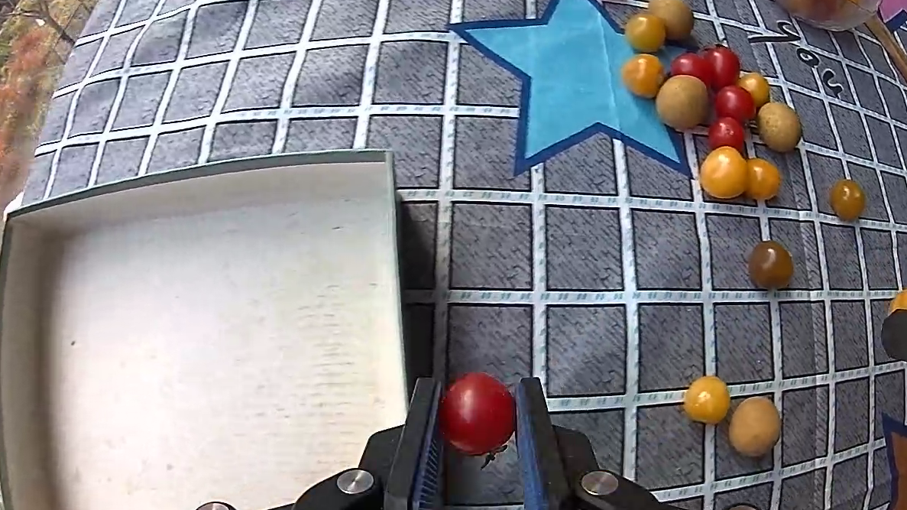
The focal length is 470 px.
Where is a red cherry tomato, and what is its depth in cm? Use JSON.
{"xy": [476, 412], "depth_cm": 11.2}
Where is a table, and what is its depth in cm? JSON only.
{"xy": [338, 31], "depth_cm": 22.0}
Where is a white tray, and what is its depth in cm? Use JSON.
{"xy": [199, 329], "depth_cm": 17.7}
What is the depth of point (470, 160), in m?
0.206
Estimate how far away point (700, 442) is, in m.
0.184
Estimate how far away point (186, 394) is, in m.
0.170
